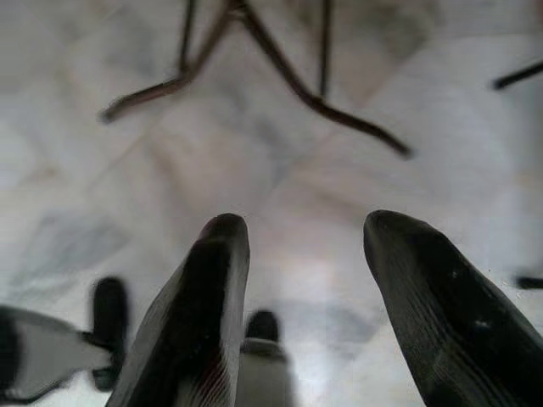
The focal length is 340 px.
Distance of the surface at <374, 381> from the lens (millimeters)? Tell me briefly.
Around 612 mm.
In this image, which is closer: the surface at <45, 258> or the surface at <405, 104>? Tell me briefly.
Going with the surface at <45, 258>.
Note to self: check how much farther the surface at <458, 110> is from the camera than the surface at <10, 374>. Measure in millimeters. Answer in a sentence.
It's 480 mm farther away.
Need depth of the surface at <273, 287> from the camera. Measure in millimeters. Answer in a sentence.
The camera is 652 mm from the surface at <273, 287>.
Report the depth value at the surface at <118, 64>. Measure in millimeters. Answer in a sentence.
Its depth is about 805 mm.
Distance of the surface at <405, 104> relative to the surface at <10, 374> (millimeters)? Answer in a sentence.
That's roughly 816 mm.
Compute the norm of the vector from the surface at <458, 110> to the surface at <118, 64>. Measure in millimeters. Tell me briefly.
About 804 mm apart.
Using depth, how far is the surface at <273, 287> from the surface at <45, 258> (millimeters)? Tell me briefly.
About 446 mm.
